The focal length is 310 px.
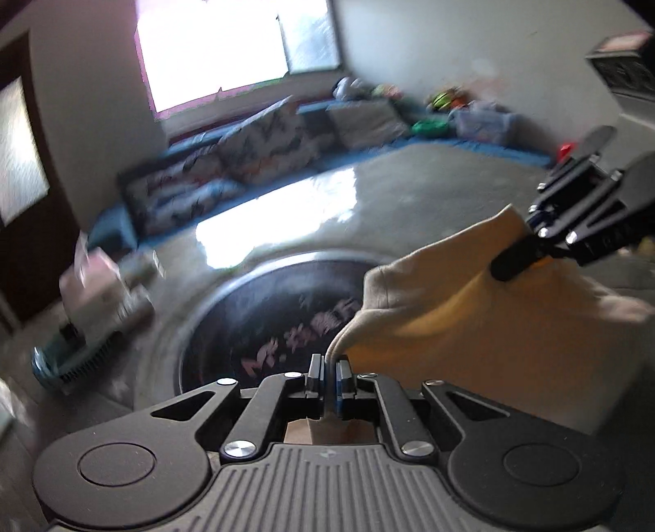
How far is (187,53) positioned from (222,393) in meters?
3.008

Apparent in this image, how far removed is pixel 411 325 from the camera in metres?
0.151

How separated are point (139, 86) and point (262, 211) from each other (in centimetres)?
185.0

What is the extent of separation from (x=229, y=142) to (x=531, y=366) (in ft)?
6.456

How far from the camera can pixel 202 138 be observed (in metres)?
1.690

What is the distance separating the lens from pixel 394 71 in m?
2.320

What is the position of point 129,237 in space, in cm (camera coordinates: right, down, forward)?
(-90.3, -22.7, 115.4)

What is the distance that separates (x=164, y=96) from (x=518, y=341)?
2.897 meters

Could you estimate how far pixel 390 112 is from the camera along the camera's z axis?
218.9 centimetres

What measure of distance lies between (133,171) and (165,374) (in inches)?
71.76

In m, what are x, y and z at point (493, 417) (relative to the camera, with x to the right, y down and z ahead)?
(0.046, 0.036, 0.071)

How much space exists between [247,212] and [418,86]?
2.600 meters

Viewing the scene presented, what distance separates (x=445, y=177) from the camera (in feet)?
1.574

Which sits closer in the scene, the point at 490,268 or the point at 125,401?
the point at 490,268

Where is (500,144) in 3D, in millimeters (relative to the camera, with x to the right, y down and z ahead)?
(1184, -992, 1704)

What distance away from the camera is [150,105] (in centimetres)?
147.0

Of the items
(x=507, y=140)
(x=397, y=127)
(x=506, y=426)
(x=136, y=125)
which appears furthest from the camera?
(x=397, y=127)

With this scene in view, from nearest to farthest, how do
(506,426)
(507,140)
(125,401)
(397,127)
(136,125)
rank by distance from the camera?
1. (506,426)
2. (125,401)
3. (136,125)
4. (507,140)
5. (397,127)

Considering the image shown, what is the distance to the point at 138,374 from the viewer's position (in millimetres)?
234

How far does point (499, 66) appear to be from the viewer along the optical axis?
4.992 ft

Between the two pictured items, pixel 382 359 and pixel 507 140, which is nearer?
pixel 382 359

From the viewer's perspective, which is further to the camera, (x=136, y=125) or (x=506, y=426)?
(x=136, y=125)

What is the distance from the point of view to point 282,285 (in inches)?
12.15
